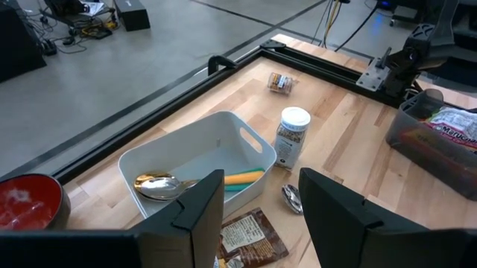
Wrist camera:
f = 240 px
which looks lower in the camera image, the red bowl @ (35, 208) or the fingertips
the red bowl @ (35, 208)
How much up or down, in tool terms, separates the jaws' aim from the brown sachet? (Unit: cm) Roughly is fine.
down by 20 centimetres
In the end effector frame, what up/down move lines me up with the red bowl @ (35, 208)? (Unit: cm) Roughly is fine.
down by 15 centimetres
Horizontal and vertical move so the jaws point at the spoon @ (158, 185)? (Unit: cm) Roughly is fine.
left by 13 centimetres, then down by 14 centimetres
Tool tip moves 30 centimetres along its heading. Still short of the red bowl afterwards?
no
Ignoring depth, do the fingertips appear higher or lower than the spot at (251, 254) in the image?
higher
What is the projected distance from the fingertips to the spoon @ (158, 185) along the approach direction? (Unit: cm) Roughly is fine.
~21 centimetres
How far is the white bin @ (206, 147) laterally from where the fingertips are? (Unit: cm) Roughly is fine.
left by 7 centimetres
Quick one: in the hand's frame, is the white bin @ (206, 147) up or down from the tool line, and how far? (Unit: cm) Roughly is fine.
down by 11 centimetres
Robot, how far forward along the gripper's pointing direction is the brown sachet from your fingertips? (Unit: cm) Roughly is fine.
~16 centimetres
